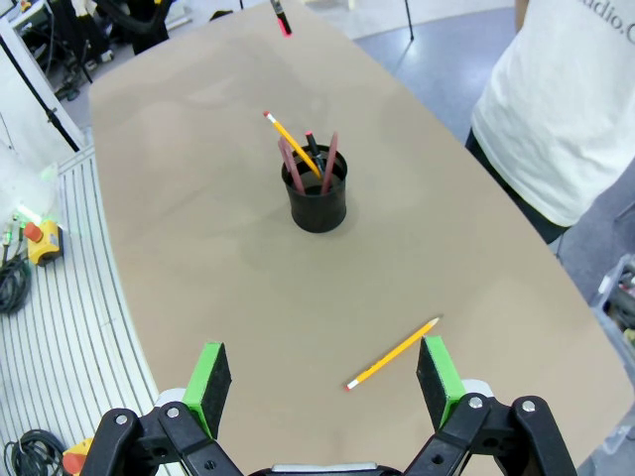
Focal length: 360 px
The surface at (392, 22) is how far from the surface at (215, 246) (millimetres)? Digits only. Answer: 2550
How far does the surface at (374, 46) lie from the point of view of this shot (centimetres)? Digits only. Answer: 217.0
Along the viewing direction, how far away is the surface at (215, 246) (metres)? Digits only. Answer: 0.519
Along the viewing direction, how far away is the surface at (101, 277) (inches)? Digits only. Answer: 25.9
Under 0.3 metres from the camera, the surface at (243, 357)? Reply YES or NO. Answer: NO
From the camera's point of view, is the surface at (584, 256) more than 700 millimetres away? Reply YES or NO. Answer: YES
